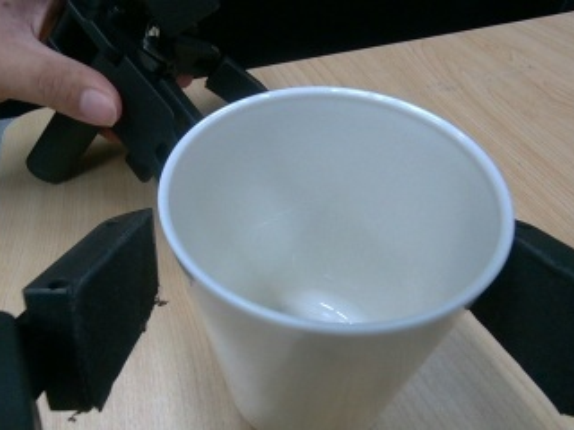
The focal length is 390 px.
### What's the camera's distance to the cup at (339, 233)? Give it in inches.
5.1 inches

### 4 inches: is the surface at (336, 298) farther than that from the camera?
Yes

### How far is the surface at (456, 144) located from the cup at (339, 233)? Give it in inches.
2.0 inches

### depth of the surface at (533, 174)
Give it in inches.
9.4 inches

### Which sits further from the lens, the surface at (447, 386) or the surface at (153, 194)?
The surface at (153, 194)

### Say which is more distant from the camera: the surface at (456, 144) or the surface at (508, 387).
The surface at (508, 387)

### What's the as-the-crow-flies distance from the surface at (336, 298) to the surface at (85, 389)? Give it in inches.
4.0 inches

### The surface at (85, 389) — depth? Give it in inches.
2.5 inches

